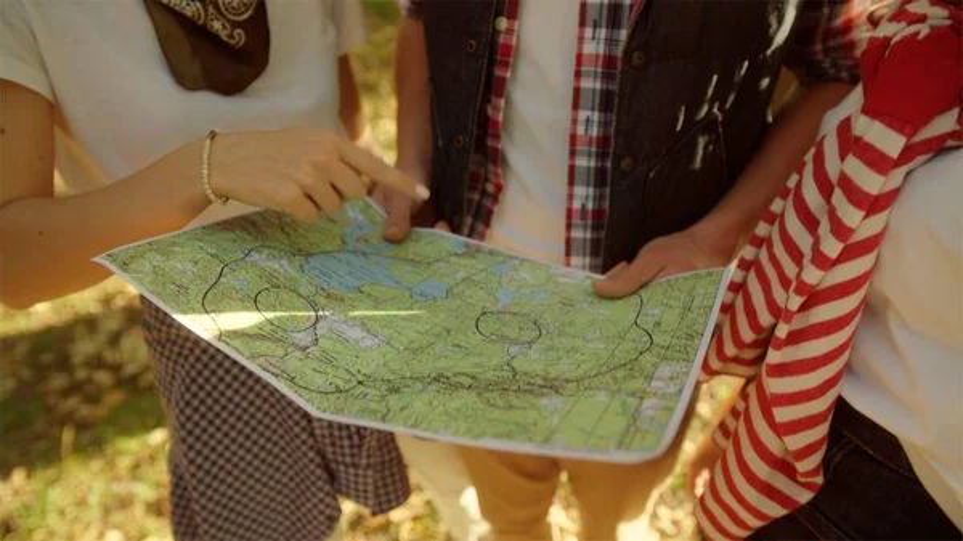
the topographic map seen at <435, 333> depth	812 mm.
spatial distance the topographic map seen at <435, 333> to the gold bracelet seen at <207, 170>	229 mm.
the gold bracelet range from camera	832 mm.
